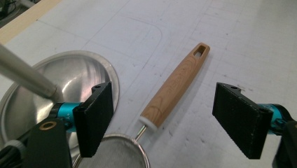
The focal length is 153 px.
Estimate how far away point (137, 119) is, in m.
0.16
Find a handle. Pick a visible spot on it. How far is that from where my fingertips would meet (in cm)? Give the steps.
Where the fingertips would meet: at (161, 94), depth: about 11.4 cm
Handle: at (175, 87), depth: about 15.6 cm
Ahead = object depth - fingertip depth = 15.6 - 11.4 = 4.2 cm
Right of the fingertips: about 1.8 cm
Down from the fingertips: about -0.4 cm
Total distance = sqrt(ahead^2 + right^2 + down^2) = sqrt(4.2^2 + 1.8^2 + (-0.4)^2) = 4.6 cm
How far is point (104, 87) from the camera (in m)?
0.09
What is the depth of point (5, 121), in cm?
16.6
